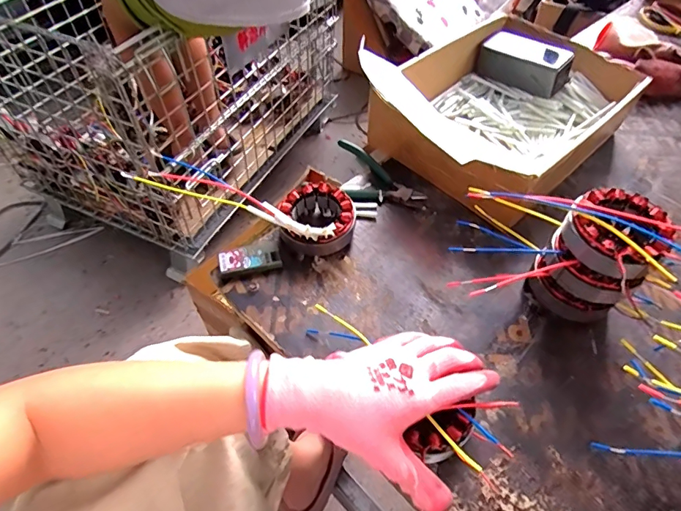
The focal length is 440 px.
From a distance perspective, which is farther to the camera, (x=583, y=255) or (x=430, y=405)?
(x=583, y=255)

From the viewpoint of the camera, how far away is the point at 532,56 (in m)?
0.642

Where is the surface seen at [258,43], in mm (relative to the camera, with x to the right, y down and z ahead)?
(-184, -473, 987)

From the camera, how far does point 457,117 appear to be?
64.7 centimetres

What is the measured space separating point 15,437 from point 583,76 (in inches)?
30.37

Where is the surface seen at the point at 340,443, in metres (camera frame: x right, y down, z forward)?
(0.000, 0.136, 0.319)

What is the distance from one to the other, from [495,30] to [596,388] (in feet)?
1.740

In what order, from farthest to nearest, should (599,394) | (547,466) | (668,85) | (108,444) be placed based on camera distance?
(668,85), (599,394), (547,466), (108,444)

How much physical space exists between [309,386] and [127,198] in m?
0.938

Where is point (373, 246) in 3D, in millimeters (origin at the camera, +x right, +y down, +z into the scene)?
(39, -11, 519)

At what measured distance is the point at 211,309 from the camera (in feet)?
2.724

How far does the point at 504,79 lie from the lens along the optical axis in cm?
68.3

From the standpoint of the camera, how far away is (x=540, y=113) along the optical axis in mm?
654

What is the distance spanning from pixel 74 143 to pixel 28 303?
0.420 metres

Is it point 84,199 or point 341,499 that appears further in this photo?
point 84,199

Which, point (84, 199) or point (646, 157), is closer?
point (646, 157)

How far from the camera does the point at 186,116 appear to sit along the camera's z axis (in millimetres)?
887

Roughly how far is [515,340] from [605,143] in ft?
1.259

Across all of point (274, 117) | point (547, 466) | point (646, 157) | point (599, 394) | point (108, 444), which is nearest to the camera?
point (108, 444)

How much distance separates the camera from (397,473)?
12.68 inches

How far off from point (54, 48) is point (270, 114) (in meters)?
0.533

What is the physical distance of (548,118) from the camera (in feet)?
2.132

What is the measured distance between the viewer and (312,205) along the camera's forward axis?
52.7cm
